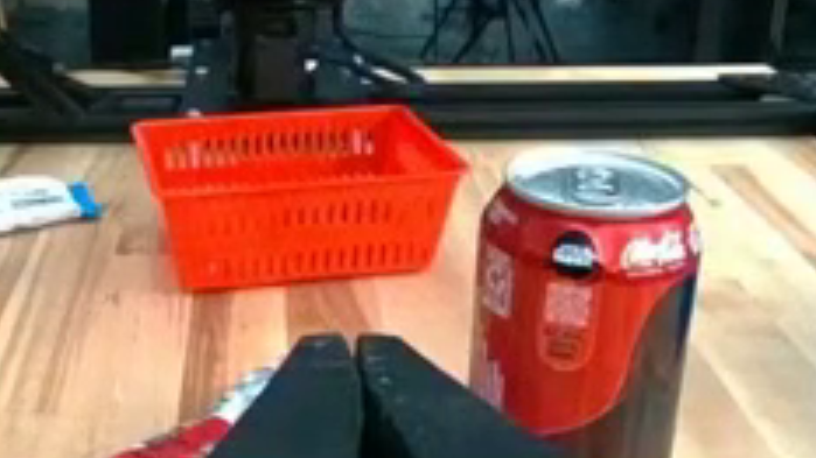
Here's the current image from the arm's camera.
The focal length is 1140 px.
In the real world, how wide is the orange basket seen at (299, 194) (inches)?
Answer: 5.6
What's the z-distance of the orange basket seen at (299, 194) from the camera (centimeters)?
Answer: 53.2
